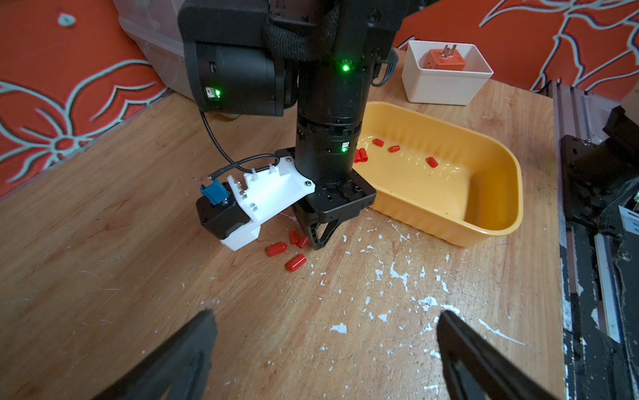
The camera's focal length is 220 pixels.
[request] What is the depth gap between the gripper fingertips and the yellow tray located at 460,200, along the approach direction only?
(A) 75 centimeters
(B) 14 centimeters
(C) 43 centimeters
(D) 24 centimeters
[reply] D
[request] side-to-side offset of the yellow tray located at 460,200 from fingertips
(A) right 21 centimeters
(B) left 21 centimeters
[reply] A
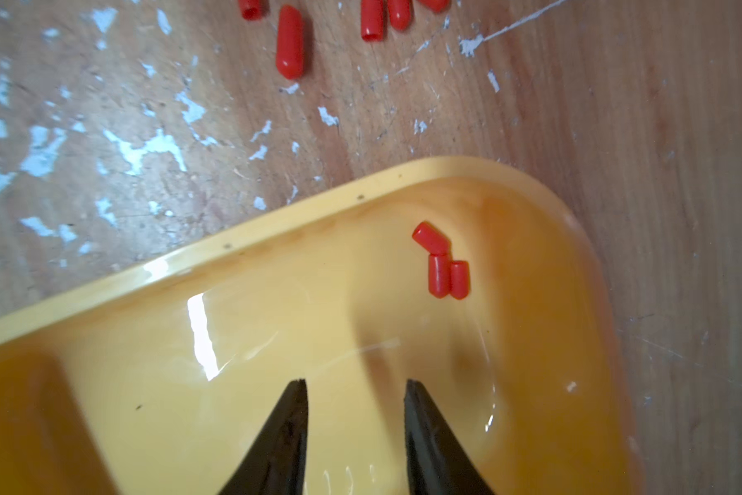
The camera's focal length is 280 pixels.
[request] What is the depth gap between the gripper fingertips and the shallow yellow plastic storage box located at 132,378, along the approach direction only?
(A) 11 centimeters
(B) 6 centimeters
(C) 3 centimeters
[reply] C
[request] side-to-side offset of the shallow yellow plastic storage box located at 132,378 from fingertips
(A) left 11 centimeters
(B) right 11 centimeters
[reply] A
